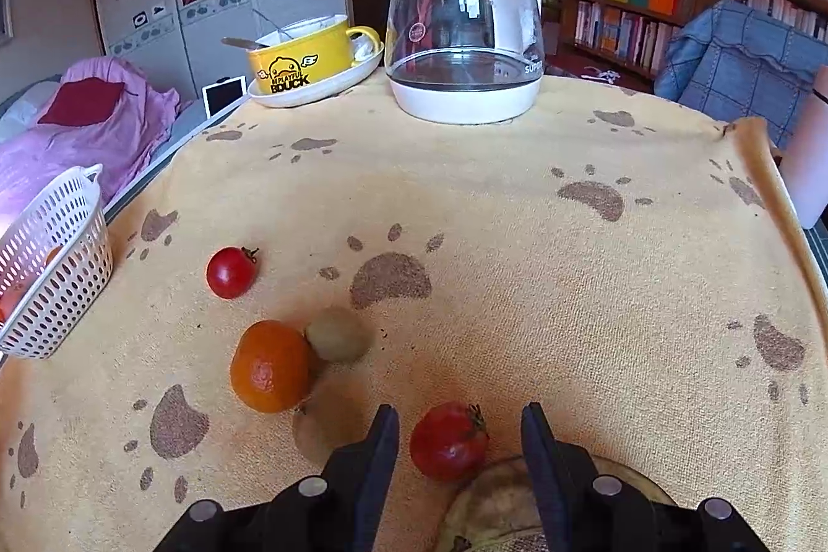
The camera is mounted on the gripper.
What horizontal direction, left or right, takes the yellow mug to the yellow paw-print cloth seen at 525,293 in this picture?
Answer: right
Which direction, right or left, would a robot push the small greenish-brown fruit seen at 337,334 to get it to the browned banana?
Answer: right
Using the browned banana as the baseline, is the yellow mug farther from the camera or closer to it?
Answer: farther
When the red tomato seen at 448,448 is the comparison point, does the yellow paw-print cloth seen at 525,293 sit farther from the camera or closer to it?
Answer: farther
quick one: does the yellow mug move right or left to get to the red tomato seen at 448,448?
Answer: right
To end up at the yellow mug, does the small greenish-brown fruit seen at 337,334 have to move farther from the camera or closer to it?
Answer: farther
